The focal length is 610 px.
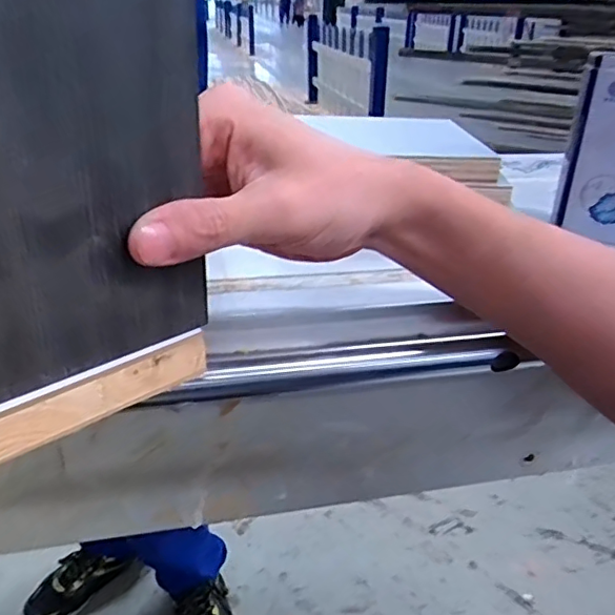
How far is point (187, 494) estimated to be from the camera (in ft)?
1.248

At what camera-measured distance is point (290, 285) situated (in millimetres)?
371

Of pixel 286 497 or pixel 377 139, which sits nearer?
pixel 286 497

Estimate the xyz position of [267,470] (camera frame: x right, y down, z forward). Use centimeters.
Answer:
(-2.5, 10.4, 38.5)

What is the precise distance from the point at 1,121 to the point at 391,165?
0.521 feet

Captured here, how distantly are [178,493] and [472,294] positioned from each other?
21.8 centimetres

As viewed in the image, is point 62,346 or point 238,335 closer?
point 62,346

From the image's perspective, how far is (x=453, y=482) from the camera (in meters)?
0.429

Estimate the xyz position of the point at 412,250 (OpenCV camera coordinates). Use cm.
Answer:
(5.2, -2.8, 29.7)

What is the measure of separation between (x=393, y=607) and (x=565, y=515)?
1.499 feet

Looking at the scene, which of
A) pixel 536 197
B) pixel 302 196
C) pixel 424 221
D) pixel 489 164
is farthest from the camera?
pixel 536 197

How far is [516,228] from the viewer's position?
11.35 inches

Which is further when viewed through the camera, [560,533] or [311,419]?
[560,533]

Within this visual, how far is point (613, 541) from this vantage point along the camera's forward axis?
4.037ft

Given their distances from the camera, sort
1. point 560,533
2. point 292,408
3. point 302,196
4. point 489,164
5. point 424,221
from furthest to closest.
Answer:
1. point 560,533
2. point 489,164
3. point 292,408
4. point 424,221
5. point 302,196

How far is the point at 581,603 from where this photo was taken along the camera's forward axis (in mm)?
1099

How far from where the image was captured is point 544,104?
79.09 inches

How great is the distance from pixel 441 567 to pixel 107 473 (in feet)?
3.302

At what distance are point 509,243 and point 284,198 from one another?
0.116m

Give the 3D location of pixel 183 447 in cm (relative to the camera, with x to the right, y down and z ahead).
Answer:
(-7.2, 8.2, 35.3)

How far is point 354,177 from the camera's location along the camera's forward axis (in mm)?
267

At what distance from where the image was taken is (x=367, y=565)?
1.173 meters

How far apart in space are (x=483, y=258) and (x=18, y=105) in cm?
20.4
